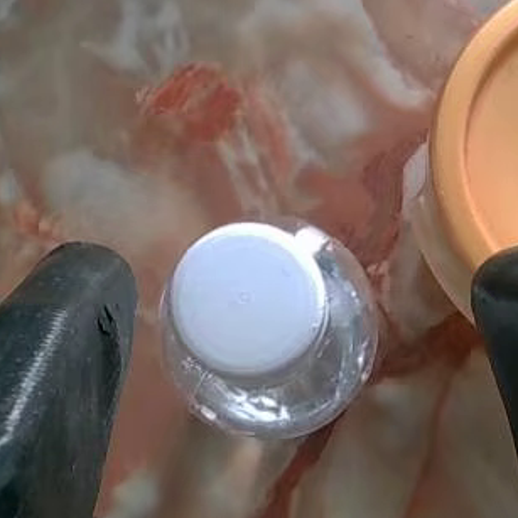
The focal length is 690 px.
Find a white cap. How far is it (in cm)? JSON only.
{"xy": [248, 291], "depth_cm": 11.5}
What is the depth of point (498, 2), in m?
0.266
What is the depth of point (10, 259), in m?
0.262
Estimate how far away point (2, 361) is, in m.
0.066
